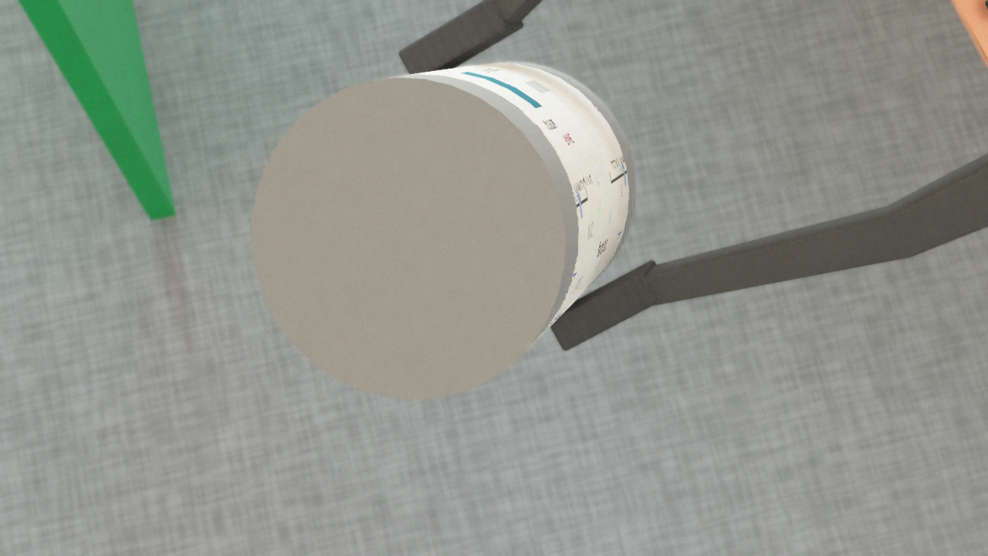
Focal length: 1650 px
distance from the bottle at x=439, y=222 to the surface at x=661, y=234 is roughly 0.97 m
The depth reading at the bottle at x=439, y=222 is 0.31 m.
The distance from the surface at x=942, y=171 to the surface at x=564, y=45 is 0.31 m.
